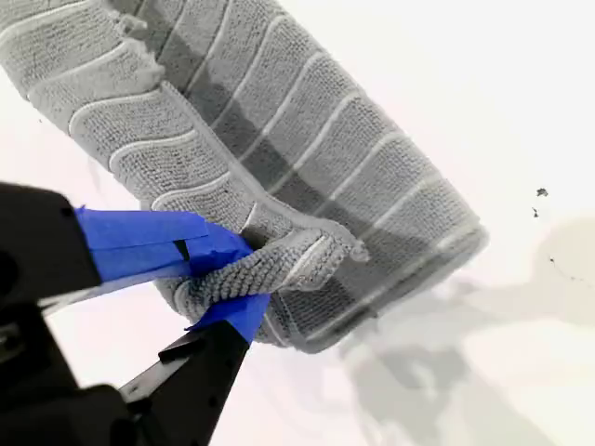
Point (552, 422) vs point (275, 421): is the first one nearer the camera? (Y/N)
Y
Camera-wise, point (132, 342) or point (472, 421), which is closer?
point (472, 421)
Depth-wise, point (469, 119) or point (343, 401): which comes first?
point (469, 119)
